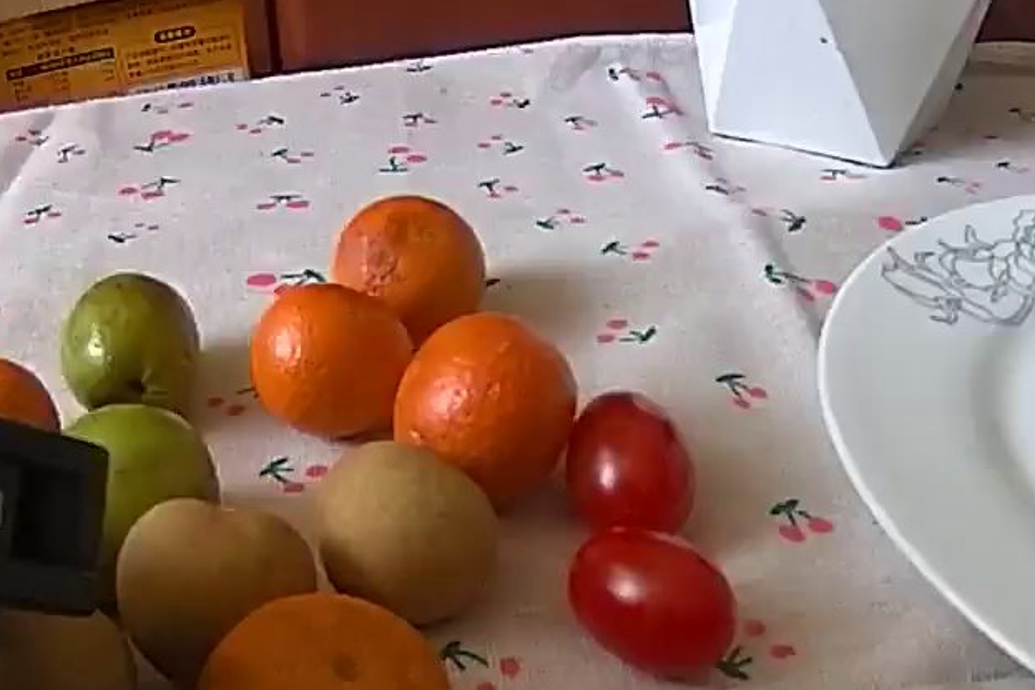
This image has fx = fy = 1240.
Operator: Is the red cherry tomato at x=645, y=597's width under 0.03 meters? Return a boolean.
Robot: true
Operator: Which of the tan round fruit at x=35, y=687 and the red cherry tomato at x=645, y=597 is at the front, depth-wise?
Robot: The tan round fruit is closer to the camera.
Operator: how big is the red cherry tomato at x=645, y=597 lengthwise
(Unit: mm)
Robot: Probably 25 millimeters.
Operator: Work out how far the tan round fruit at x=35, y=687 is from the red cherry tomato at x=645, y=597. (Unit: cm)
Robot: Close to 8.2 centimeters.
